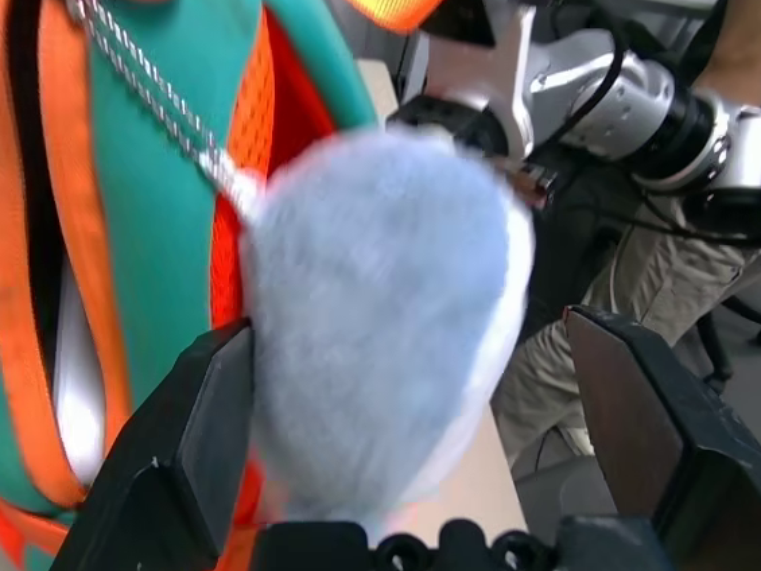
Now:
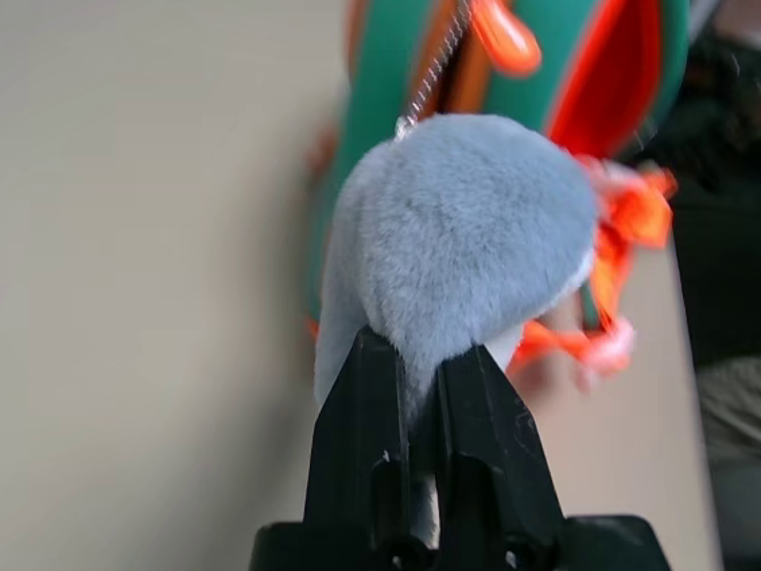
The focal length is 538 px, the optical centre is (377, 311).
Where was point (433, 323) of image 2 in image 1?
moved
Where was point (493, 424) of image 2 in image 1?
on the gripper
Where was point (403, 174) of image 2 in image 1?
moved
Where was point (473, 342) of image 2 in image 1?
moved
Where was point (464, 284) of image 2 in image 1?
moved
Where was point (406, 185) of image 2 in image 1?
moved
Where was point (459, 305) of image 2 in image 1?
moved
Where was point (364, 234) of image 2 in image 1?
moved
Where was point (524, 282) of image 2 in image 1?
moved
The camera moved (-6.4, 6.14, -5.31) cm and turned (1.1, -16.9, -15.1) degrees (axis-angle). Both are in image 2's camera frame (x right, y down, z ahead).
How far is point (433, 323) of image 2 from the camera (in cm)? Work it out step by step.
In image 1: it moved, so can't triangulate
Depth by eye ≈ 12.1 cm
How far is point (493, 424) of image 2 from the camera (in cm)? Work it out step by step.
In image 1: it moves with the camera, so can't triangulate
Depth by eye ≈ 9.4 cm
